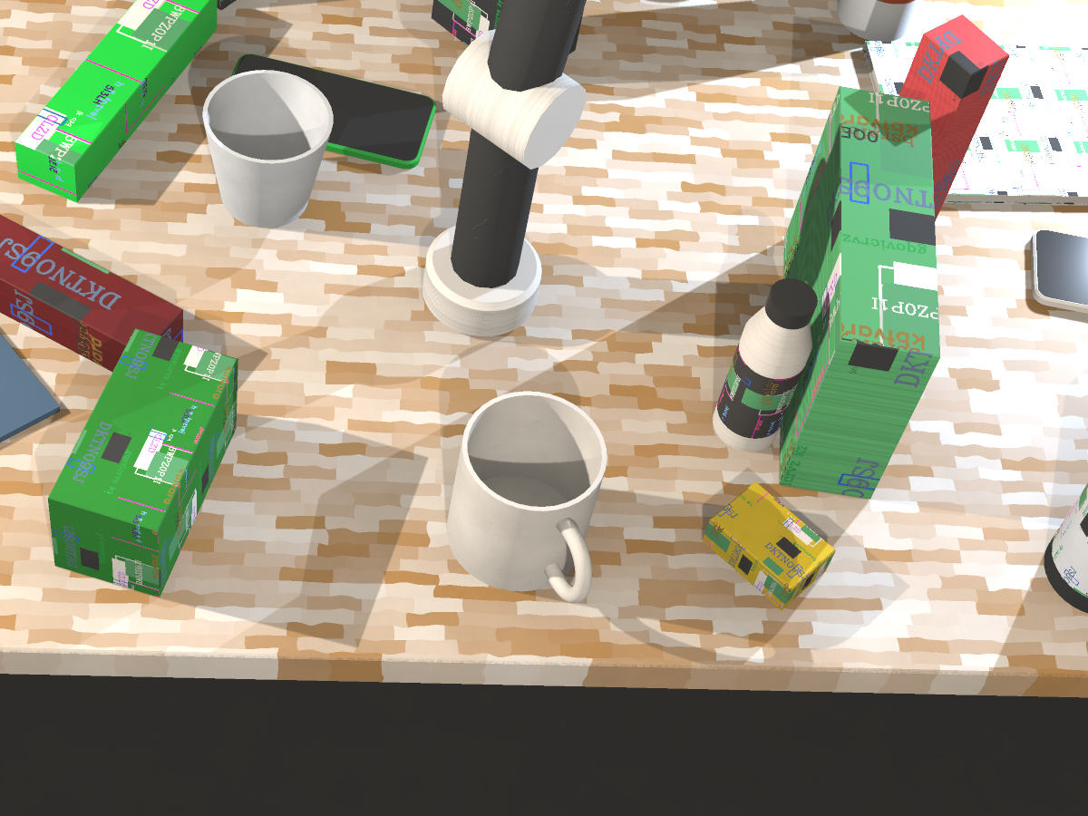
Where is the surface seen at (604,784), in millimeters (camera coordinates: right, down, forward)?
(66, 413, 2161)

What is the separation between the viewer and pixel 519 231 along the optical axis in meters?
1.274

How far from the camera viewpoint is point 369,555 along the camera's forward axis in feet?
3.976

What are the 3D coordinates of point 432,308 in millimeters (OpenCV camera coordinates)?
(-75, -67, 1323)

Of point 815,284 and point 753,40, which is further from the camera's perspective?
point 753,40

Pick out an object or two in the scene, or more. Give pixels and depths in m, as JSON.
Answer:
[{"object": "mug", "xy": [529, 471], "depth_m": 1.252}, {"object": "box", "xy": [768, 545], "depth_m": 1.226}]

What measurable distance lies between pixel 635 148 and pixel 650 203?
0.179ft

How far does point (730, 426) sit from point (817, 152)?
20.3 centimetres

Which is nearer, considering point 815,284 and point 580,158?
point 815,284

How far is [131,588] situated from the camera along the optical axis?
1173 mm

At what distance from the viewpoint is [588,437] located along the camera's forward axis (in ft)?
3.906

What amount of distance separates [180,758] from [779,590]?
3.510 ft

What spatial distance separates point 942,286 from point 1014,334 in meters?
0.061

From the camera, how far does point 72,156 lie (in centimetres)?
132.0

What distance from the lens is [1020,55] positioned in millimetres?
1559

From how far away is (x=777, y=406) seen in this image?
4.145 feet

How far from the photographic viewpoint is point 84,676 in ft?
7.051
